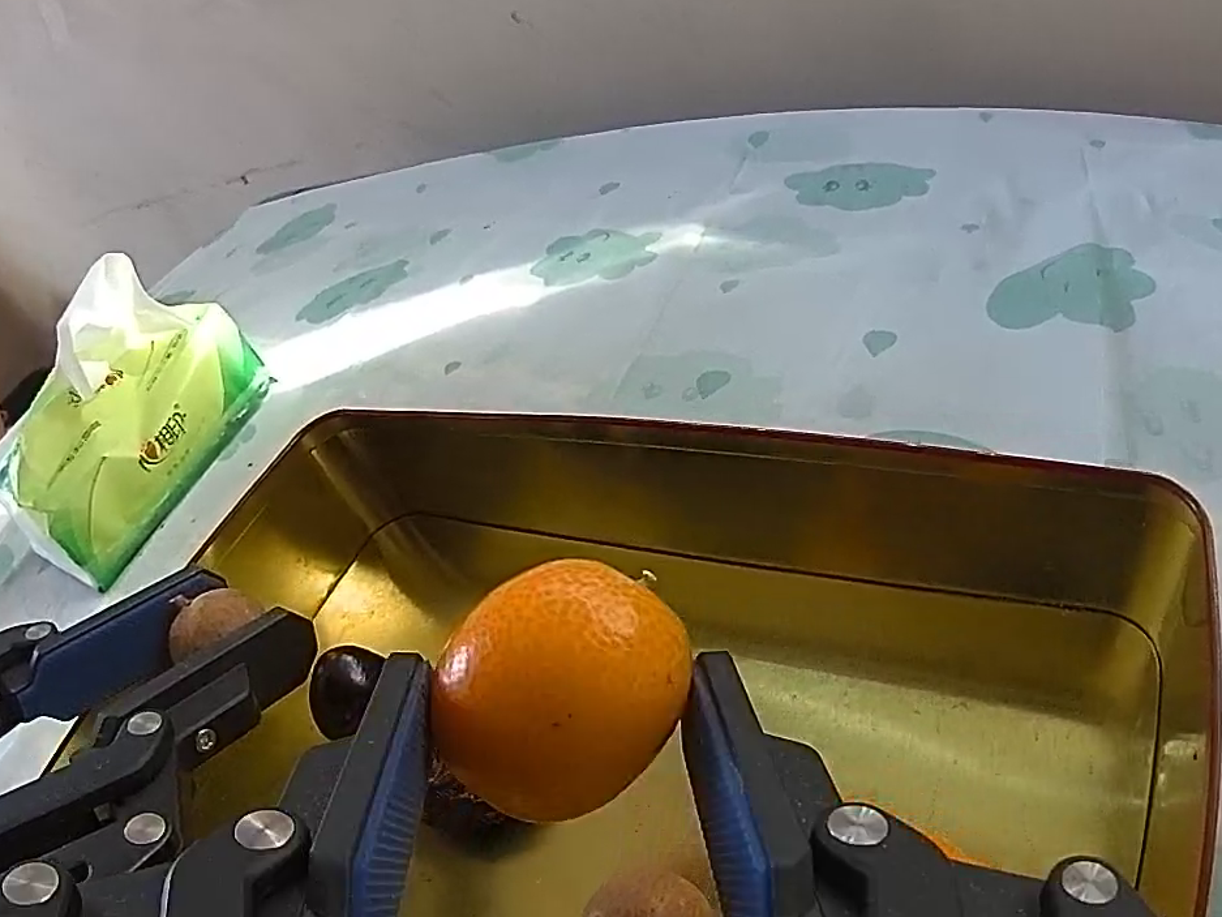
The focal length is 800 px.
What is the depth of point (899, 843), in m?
0.070
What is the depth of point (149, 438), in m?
0.313
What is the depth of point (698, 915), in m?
0.128
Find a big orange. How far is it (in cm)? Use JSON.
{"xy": [558, 688], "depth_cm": 10.2}
